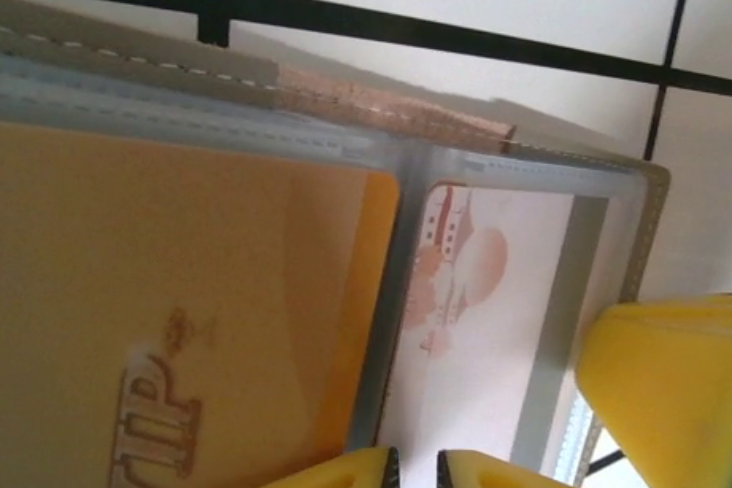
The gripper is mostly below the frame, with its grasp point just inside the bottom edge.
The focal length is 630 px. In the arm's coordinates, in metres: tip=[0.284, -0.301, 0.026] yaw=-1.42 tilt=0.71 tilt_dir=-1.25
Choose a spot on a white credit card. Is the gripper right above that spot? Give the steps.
White credit card: at (477, 293)
Where the gripper would land: (389, 453)
Gap right in the image ≈ 0.019 m
Gap up in the image ≈ 0.021 m
Image right, in the arm's axes = (cos(yaw), sin(yaw)) = (cos(-1.42), sin(-1.42)) = (0.150, -0.989)
Image up, in the arm's axes = (-sin(yaw), cos(yaw)) = (0.989, 0.150)
Move = gap right * image right + gap up * image up = 0.019 * (0.150, -0.989) + 0.021 * (0.989, 0.150) = (0.024, -0.016) m
New position = tip + move = (0.284, -0.301) + (0.024, -0.016) = (0.308, -0.317) m
Length of the move = sqrt(0.024^2 + (-0.016)^2) = 0.029 m
Lined up (within 0.02 m)? 0.029 >= 0.02, so no
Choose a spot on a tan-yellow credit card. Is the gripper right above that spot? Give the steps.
Tan-yellow credit card: at (143, 325)
Where the gripper would land: (389, 453)
Gap right in the image ≈ -0.033 m
Gap up in the image ≈ 0.034 m
Image right, in the arm's axes = (cos(yaw), sin(yaw)) = (cos(-1.42), sin(-1.42)) = (0.150, -0.989)
Image up, in the arm's axes = (-sin(yaw), cos(yaw)) = (0.989, 0.150)
Move = gap right * image right + gap up * image up = -0.033 * (0.150, -0.989) + 0.034 * (0.989, 0.150) = (0.029, 0.038) m
New position = tip + move = (0.284, -0.301) + (0.029, 0.038) = (0.313, -0.263) m
Length of the move = sqrt(0.029^2 + 0.038^2) = 0.048 m
Lined up (within 0.02 m)? 0.048 >= 0.02, so no
